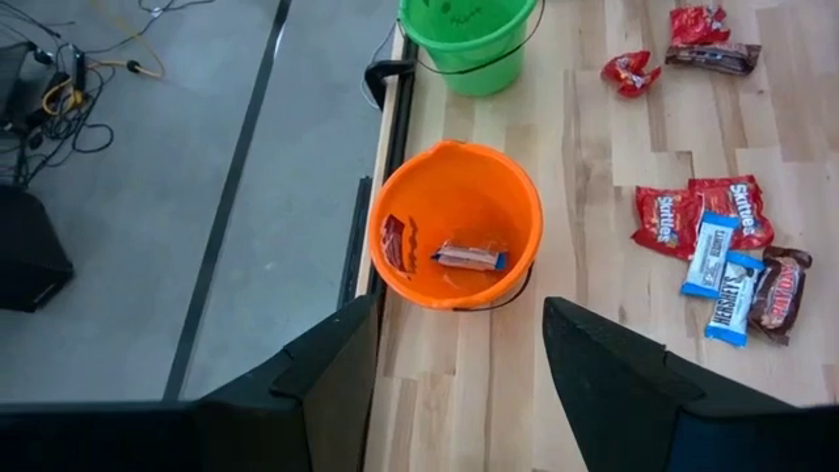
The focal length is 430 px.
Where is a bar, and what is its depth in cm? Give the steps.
Pixel: (468, 256)
Endpoints: (434, 253), (506, 263)
Size in the image = sqrt((506 - 434)^2 + (263 - 253)^2) = 73 px
Actual size: about 8.6 cm
Distance from the camera = focal length * actual size / size in the image = 430 * 8.6 / 73 = 50.7 cm
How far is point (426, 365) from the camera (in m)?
0.502
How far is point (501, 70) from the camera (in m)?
0.545
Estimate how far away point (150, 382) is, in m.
1.623
